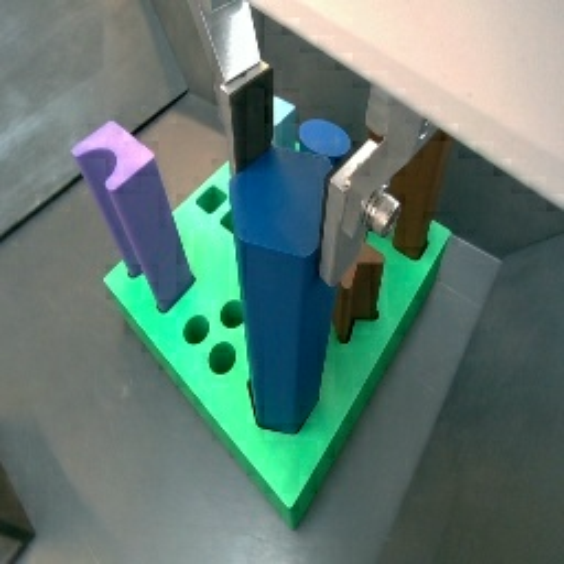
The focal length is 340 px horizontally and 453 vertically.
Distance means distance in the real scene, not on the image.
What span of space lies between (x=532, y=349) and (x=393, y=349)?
0.317 ft

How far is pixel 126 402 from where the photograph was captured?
12.39 inches

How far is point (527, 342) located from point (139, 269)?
0.321 metres

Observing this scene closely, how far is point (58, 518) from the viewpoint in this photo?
0.272 meters

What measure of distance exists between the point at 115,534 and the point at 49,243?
293 millimetres

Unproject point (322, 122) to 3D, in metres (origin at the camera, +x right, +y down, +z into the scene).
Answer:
(0.044, -0.112, 0.320)

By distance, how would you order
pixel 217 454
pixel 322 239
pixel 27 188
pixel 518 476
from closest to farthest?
pixel 322 239 < pixel 518 476 < pixel 217 454 < pixel 27 188

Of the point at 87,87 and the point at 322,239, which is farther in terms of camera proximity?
the point at 87,87

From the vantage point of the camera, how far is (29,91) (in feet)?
1.514

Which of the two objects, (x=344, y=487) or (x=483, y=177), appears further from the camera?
(x=483, y=177)

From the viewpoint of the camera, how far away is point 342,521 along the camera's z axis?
25.2cm

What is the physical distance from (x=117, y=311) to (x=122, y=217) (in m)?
0.160

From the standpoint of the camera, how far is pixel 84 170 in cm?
24.7

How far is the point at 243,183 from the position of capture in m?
0.154

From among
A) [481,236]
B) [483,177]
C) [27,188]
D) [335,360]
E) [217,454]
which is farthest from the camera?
[27,188]

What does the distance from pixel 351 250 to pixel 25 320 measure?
38.7 cm

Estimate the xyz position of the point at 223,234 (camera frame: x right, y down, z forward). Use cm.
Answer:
(-5.0, -3.4, 33.2)

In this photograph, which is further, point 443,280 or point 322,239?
point 443,280

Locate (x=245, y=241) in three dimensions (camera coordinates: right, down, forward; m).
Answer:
(-0.012, -0.012, 0.138)

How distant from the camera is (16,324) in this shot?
0.370 meters

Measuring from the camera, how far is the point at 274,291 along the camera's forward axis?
151 mm

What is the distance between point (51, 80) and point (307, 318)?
0.505m

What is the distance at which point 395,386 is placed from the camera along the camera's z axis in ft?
0.973
